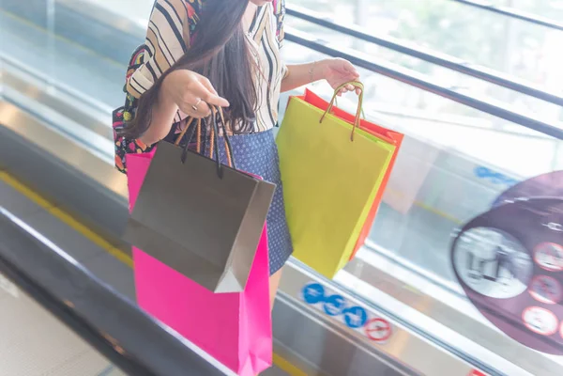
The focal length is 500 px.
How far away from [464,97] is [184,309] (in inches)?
37.3

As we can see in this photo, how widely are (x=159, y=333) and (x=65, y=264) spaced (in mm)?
593

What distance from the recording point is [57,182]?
2674 mm

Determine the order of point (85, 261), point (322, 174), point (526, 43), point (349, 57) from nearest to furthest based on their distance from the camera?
1. point (322, 174)
2. point (349, 57)
3. point (85, 261)
4. point (526, 43)

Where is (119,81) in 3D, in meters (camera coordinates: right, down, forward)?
(-0.98, -0.64, 3.05)

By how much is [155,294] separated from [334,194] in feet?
1.87

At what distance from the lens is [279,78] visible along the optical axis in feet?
4.16

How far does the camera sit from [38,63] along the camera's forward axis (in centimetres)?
345

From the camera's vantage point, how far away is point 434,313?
5.74 feet

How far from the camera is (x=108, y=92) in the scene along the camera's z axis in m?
3.12

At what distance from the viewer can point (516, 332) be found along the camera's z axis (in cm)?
153

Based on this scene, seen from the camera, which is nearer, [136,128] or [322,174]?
[136,128]

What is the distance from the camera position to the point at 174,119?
1.16m

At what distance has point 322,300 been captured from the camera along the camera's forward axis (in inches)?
74.4

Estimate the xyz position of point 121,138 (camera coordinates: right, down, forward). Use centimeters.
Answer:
(-40, -12, 128)

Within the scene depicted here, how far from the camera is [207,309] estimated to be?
127cm

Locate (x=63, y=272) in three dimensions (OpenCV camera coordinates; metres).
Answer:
(-0.93, 0.36, 2.16)

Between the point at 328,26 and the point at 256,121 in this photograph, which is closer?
the point at 256,121

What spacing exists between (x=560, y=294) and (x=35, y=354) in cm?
175

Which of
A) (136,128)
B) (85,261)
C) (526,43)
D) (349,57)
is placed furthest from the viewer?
(526,43)

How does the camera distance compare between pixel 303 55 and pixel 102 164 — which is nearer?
pixel 303 55

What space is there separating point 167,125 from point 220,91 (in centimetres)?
14

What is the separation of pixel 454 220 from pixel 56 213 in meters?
1.98
